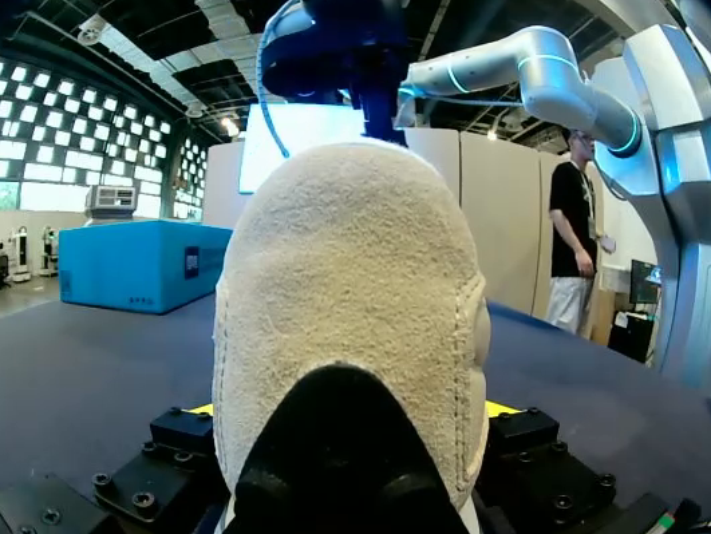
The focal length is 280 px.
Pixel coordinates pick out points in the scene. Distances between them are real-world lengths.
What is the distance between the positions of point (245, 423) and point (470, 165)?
7.901ft

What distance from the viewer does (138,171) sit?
15.704ft

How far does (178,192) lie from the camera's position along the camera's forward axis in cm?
578.3

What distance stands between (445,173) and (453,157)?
164 mm

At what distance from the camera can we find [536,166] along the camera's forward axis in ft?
6.752

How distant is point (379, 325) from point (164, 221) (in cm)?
41.5

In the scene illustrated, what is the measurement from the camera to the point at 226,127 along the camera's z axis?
19.818 feet

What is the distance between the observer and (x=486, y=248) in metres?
2.123

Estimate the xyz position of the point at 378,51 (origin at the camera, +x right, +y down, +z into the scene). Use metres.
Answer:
(0.016, -0.155, 0.159)

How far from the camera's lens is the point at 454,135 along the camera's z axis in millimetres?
2062

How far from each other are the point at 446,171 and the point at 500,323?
76.50 inches

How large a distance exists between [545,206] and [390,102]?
8.334ft

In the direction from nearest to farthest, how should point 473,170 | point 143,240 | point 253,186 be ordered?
point 143,240, point 253,186, point 473,170

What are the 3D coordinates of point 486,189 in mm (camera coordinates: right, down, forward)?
(1069, -651, 2090)

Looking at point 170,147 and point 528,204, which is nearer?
point 528,204

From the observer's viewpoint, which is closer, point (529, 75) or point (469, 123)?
point (529, 75)

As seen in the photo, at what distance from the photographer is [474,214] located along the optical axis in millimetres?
2109

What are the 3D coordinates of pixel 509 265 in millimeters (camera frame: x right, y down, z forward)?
(1286, -29, 2126)

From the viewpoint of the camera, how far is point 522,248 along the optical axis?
6.933 feet

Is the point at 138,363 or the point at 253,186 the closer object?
the point at 138,363

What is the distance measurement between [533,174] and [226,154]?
9.109 feet

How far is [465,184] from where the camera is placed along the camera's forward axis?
82.37 inches

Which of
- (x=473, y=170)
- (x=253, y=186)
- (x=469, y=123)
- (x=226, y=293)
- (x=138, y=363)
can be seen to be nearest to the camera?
(x=226, y=293)
